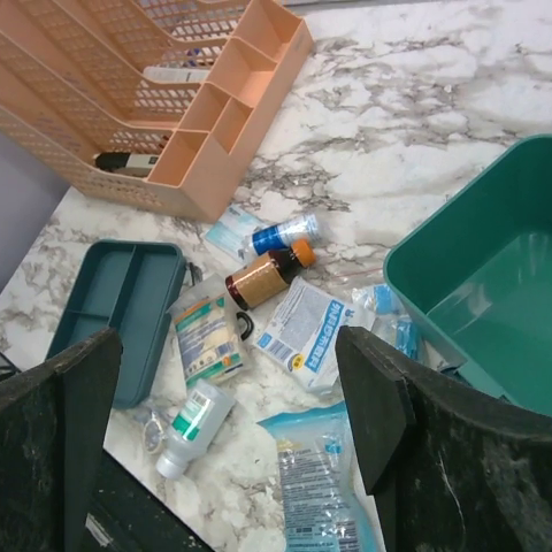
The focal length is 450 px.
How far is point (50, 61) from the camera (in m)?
0.686
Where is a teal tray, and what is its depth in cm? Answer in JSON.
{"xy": [128, 282], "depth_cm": 60.5}
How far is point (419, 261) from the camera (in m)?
0.356
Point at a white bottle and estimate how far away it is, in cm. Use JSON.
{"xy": [207, 407], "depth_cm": 44.9}
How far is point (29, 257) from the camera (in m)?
0.796
